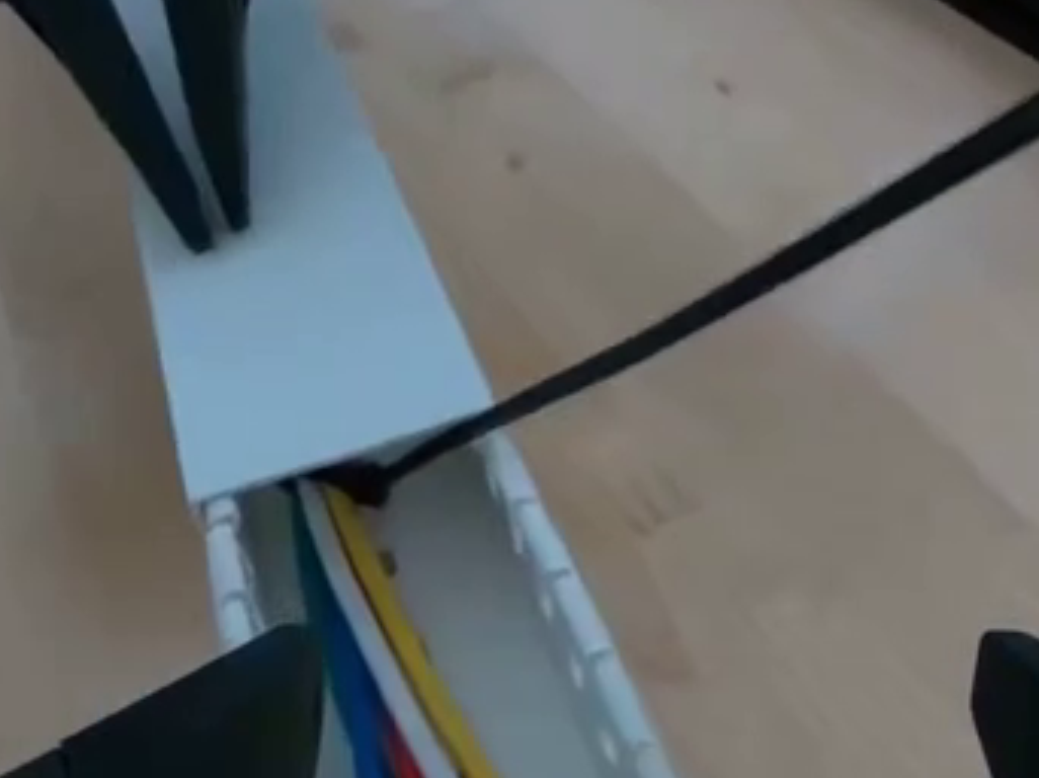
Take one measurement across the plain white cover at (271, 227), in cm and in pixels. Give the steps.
Actual size ≈ 5.3 cm
Edges: (148, 282), (389, 175)
Size in the image = √((389 - 148)² + (282 - 175)²) = 264 px
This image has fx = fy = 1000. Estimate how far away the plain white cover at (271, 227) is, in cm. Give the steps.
Depth = focal length × actual size / size in the image = 1000 × 5.3 / 264 = 20.1 cm
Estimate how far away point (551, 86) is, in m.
0.31
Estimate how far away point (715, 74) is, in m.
0.31
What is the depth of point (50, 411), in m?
0.23
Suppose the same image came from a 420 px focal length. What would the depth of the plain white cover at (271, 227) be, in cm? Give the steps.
Depth = focal length × actual size / size in the image = 420 × 5.3 / 264 = 8.4 cm
